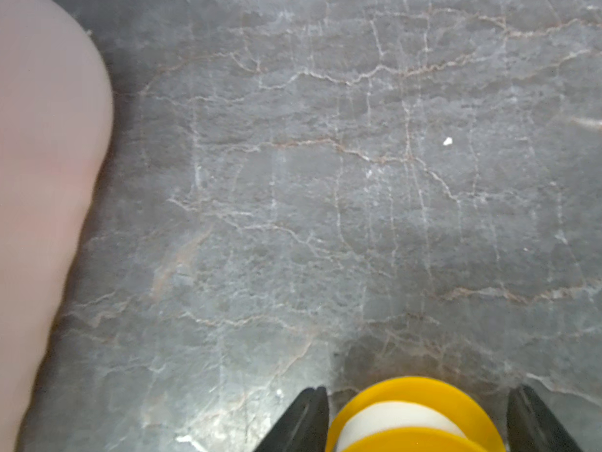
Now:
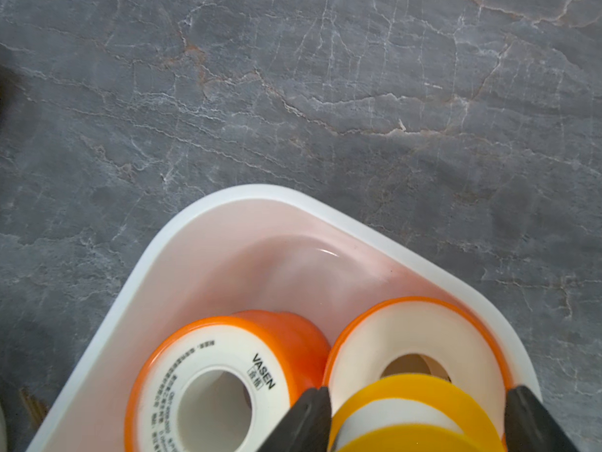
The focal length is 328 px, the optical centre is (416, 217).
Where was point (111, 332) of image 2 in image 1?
out of view
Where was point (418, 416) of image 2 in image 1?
moved
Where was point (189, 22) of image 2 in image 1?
out of view
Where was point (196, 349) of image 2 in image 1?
out of view
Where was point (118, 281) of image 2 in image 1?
out of view
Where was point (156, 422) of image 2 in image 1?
out of view
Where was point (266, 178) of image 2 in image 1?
out of view
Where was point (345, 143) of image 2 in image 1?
out of view
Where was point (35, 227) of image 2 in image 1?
out of view
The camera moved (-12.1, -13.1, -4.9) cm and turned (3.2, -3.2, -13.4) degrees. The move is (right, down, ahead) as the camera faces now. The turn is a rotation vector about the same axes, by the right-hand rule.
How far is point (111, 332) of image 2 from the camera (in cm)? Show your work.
In image 1: out of view, so can't triangulate
Depth by eye ≈ 12.4 cm
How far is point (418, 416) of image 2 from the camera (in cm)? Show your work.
In image 1: it moved, so can't triangulate
Depth by eye ≈ 7.9 cm
